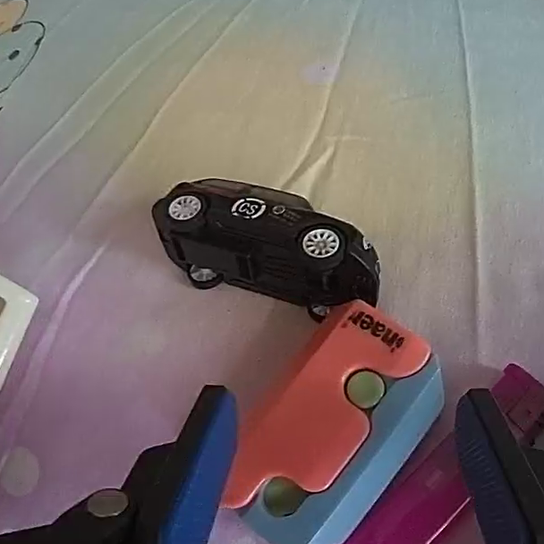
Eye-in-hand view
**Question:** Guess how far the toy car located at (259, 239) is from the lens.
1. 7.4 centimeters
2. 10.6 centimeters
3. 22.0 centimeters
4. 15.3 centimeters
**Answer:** 4

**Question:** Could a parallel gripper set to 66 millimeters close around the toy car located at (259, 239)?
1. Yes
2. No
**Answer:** 1

